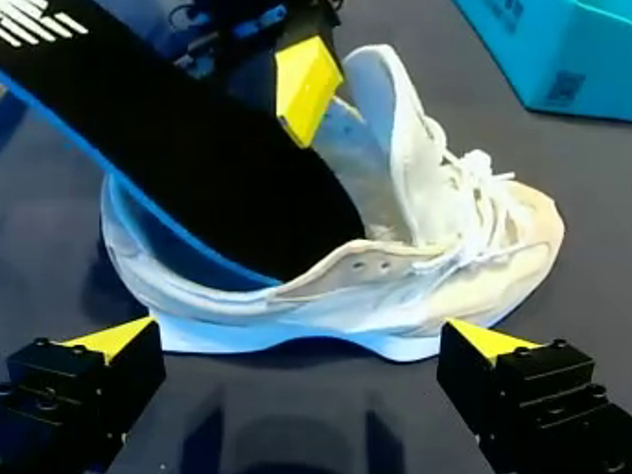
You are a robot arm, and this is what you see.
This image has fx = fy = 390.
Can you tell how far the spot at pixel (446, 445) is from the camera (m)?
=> roughly 0.206 m
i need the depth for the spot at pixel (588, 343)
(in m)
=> roughly 0.238 m
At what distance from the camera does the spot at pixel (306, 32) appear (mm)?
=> roughly 151 mm
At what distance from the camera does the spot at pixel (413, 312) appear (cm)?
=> roughly 20.2 cm
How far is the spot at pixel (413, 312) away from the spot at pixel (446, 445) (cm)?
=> roughly 9.4 cm
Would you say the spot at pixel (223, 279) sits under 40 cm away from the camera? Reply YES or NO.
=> YES
